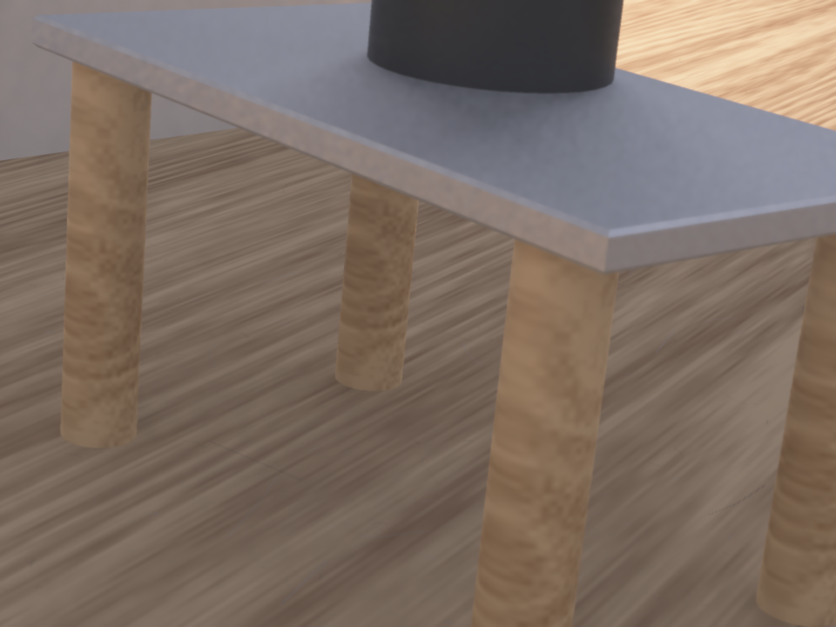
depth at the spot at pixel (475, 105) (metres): 0.396
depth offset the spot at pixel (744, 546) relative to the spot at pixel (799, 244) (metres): -0.273
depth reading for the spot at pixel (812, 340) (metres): 0.394
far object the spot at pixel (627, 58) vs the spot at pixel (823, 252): spot at pixel (627, 58)
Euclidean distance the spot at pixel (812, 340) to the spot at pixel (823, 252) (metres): 0.019
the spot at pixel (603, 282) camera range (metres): 0.327
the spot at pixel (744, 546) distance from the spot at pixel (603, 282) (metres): 0.144
